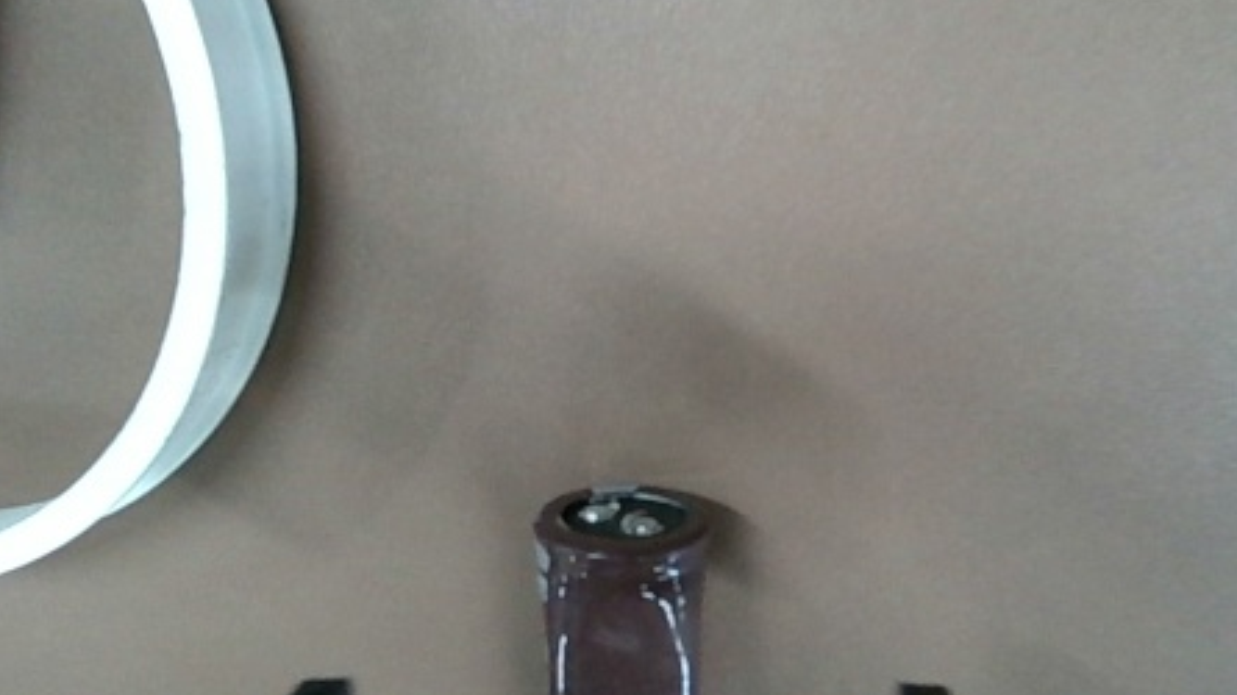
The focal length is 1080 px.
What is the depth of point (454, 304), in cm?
19.1
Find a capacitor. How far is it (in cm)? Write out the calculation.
Pixel: (621, 546)
Edges: (549, 681), (699, 681)
Size in the image = 699 - 549 = 150 px
Actual size ≈ 2.5 cm
Depth = focal length · actual size / size in the image = 1080 · 2.5 / 150 = 18.0 cm
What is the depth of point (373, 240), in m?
0.191
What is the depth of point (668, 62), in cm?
17.6
